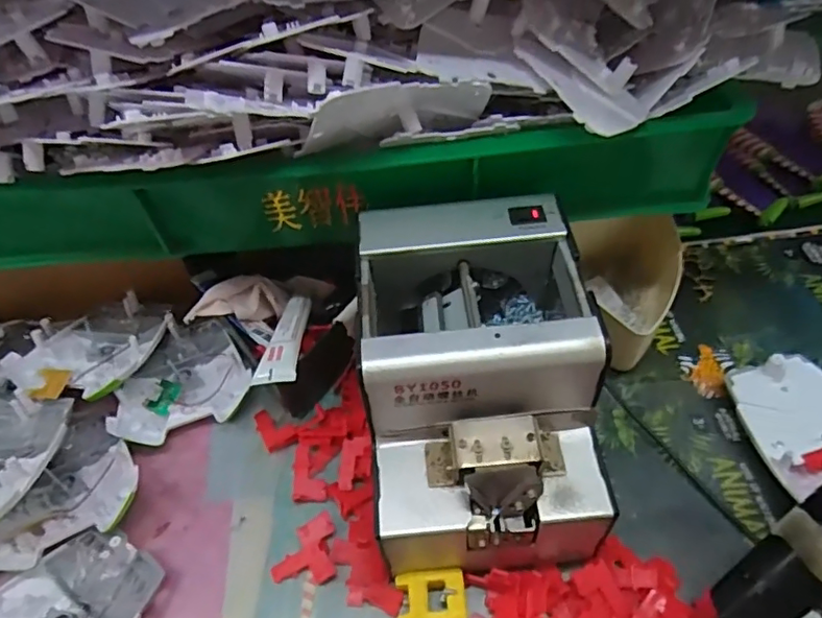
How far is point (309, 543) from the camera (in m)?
0.368
